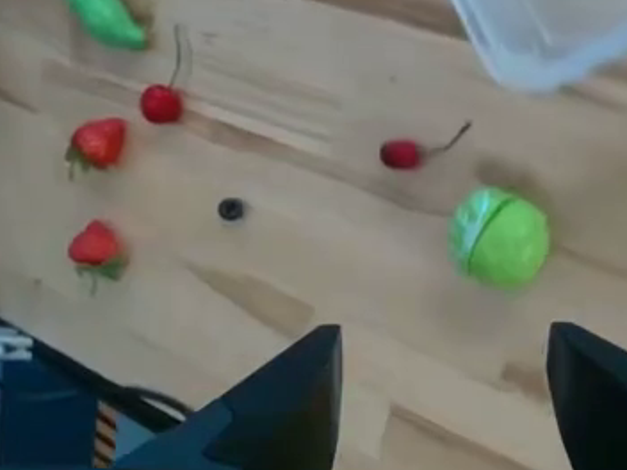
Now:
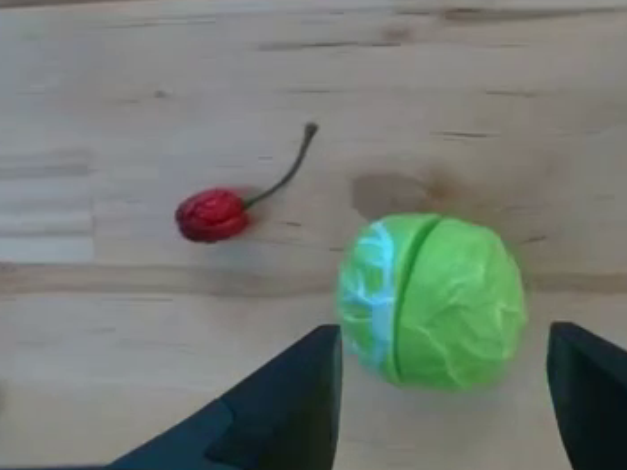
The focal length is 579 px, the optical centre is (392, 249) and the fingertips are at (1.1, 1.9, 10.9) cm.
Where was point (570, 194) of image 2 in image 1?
[595, 206]
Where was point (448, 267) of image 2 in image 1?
[512, 223]
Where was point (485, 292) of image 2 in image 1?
[525, 243]
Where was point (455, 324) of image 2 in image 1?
[503, 252]
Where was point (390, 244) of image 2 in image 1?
[487, 201]
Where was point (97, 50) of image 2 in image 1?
[366, 42]
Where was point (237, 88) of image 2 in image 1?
[435, 88]
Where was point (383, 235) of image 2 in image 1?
[486, 196]
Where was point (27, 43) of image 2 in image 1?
[330, 25]
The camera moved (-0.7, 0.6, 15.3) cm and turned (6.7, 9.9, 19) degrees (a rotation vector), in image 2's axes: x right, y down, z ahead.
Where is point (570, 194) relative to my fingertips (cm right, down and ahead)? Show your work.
In image 1: (595, 206)
Lens distortion: small
Without the rotation = (595, 206) rotated by (-6.7, -9.9, -19) degrees = (476, 228)
Shift in x = 476 - 570 = -94 px
Pixels from centre = 476 - 392 = 84 px
Depth = (focal length · move right - pixels from centre · move ahead) / shift = (579 · (-0.7) - 84 · 15.3) / (-94) = (-405.3 - 1285.2) / (-94) = -1690.5 / (-94) = 18.0 cm
Right of the camera = (x - centre x) · depth / focal length = (570 - 392) · 18.0 / 579 = 5.5 cm
Down from the camera = (y - centre y) · depth / focal length = (194 - 249) · 18.0 / 579 = -1.7 cm
Offset = (right, down, depth) - fingertips = (5.5, -1.7, 18.0) - (1.1, 1.9, 10.9) = (4.4, -3.6, 7.1) cm
Between the fingers? no
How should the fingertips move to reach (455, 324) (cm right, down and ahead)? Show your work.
In image 1: (503, 252)
Lens distortion: small
Without the rotation = (503, 252) rotated by (-6.7, -9.9, -19) degrees = (410, 299)
Shift in x = 410 - 455 = -45 px
Pixels from centre = 410 - 392 = 18 px
Depth = (focal length · move right - pixels from centre · move ahead) / shift = (579 · (-0.7) - 18 · 15.3) / (-45) = (-405.3 - 275.4) / (-45) = -680.7 / (-45) = 15.1 cm
Right of the camera = (x - centre x) · depth / focal length = (455 - 392) · 15.1 / 579 = 1.6 cm
Down from the camera = (y - centre y) · depth / focal length = (324 - 249) · 15.1 / 579 = 2.0 cm
Offset = (right, down, depth) - fingertips = (1.6, 2.0, 15.1) - (1.1, 1.9, 10.9) = (0.5, 0.1, 4.2) cm
Between the fingers? no
